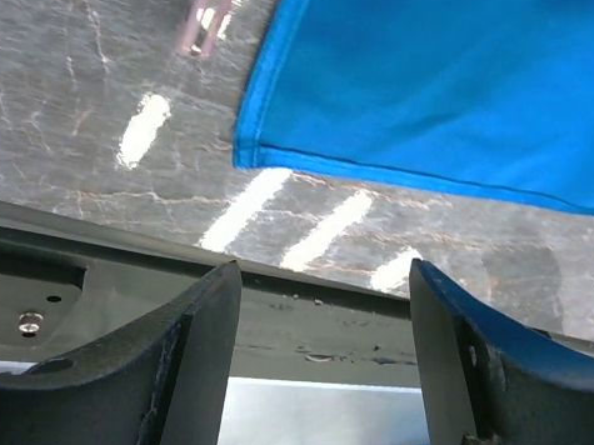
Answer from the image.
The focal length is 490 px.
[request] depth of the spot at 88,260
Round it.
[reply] ~23 cm.
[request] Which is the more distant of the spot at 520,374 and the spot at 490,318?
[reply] The spot at 490,318.
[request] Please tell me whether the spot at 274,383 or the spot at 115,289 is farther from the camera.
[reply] The spot at 274,383.
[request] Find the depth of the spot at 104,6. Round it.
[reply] ~13 cm.
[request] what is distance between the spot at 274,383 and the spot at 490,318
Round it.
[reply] ~32 cm.
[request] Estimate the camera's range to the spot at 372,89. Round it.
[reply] ~17 cm.
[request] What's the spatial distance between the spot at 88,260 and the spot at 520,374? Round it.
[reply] ~20 cm.
